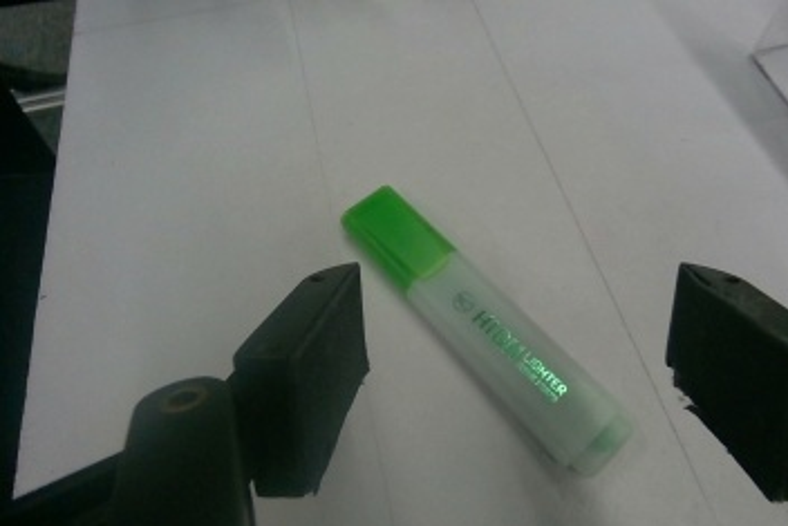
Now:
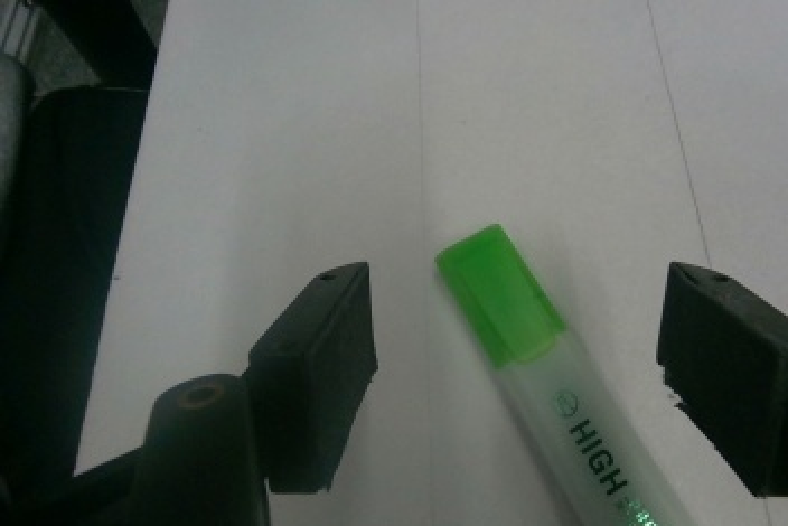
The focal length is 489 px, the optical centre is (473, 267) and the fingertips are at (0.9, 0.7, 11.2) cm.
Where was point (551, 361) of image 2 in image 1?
[448, 275]
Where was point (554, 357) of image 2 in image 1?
[449, 271]
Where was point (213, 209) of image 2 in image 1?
[133, 223]
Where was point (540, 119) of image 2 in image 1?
[413, 112]
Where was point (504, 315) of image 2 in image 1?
[403, 247]
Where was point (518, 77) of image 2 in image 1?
[390, 85]
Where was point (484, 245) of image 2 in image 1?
[378, 200]
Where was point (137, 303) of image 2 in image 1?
[66, 315]
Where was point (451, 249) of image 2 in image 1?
[351, 209]
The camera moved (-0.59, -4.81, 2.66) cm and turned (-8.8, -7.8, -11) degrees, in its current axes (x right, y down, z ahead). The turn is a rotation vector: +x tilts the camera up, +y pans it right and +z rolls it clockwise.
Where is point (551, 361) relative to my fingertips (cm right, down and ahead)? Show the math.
Same point in image 1: (448, 275)
Lens distortion: small
With the camera's turn undone = (448, 275) rotated by (8.8, 7.8, 11) degrees = (521, 201)
Disparity in y = 201 − 361 = -160 px
Pixels from centre = 201 − 267 = -66 px
Depth = (focal length × move down − pixels from centre × move ahead) / disparity = (489 × (-4.81) − (-66) × 2.66) / (-160) = (-2352.09 − (-175.56)) / (-160) = -2176.53 / (-160) = 13.6 cm
Right of the camera = (x − centre x) × depth / focal length = (551 − 473) × 13.6 / 489 = 2.2 cm
Down from the camera = (y − centre y) × depth / focal length = (361 − 267) × 13.6 / 489 = 2.6 cm
From the fingertips = (right, down, depth) − fingertips = (2.2, 2.6, 13.6) − (0.9, 0.7, 11.2) = (1.3, 1.9, 2.4) cm
If I closed now, would that point be between the fingertips? no
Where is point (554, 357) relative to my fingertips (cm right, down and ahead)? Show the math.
Same point in image 1: (449, 271)
Lens distortion: small
With the camera's turn undone = (449, 271) rotated by (8.8, 7.8, 11) degrees = (522, 197)
Disparity in y = 197 − 357 = -160 px
Pixels from centre = 197 − 267 = -70 px
Depth = (focal length × move down − pixels from centre × move ahead) / disparity = (489 × (-4.81) − (-70) × 2.66) / (-160) = (-2352.09 − (-186.2)) / (-160) = -2165.89 / (-160) = 13.5 cm
Right of the camera = (x − centre x) × depth / focal length = (554 − 473) × 13.5 / 489 = 2.2 cm
Down from the camera = (y − centre y) × depth / focal length = (357 − 267) × 13.5 / 489 = 2.5 cm
From the fingertips = (right, down, depth) − fingertips = (2.2, 2.5, 13.5) − (0.9, 0.7, 11.2) = (1.3, 1.8, 2.3) cm
If I closed now, would that point be between the fingertips? no
